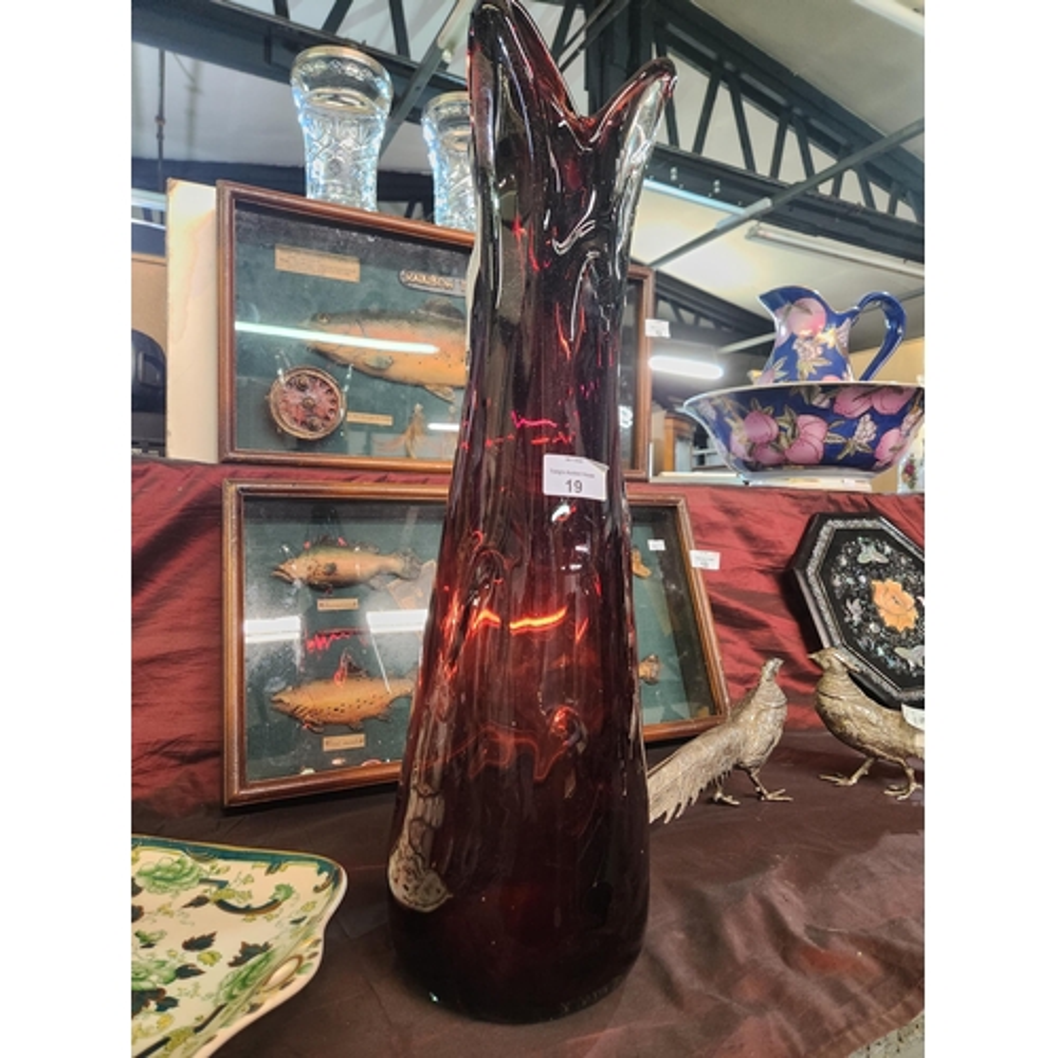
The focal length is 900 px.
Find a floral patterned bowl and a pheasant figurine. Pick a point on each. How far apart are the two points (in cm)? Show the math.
Floral patterned bowl: at (811, 428), depth: about 127.3 cm
Pheasant figurine: at (722, 752), depth: about 92.9 cm
Difference in the image plane: about 42.4 cm
Depth difference = 127.3 - 92.9 = 34.4 cm
Total distance = sqrt(difference in the image plane^2 + depth difference^2) = sqrt(42.4^2 + 34.4^2) = 54.6 cm
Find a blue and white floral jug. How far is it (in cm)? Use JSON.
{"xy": [822, 337], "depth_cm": 134.0}
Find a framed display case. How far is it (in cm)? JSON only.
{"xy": [371, 629], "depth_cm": 99.7}
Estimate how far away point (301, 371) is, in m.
1.013
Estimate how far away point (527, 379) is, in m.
0.634
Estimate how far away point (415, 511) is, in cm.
104.2
